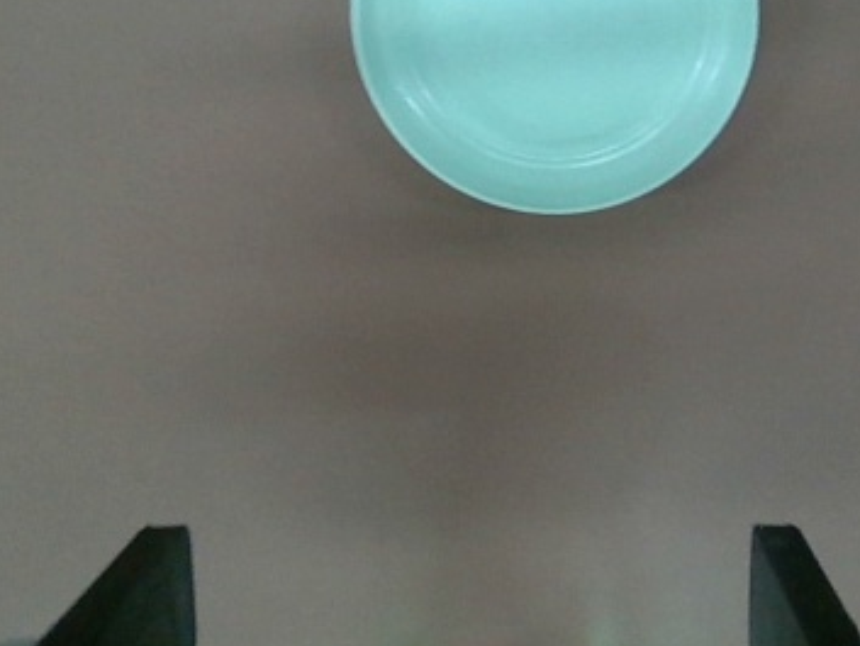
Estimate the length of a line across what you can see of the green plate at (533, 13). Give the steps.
Physical span ≈ 19.7 cm
Edge pixels: (352, 13), (756, 13)
Apparent span = 756 - 352 = 404 px
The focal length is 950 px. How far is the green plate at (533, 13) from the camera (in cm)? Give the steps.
Distance = focal length · physical span / apparent span = 950 · 19.7 / 404 = 46.3 cm
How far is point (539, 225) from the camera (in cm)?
52.5
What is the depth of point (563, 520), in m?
0.60
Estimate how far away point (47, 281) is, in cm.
54.3
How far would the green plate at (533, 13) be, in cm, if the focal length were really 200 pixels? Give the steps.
Distance = focal length · physical span / apparent span = 200 · 19.7 / 404 = 9.8 cm
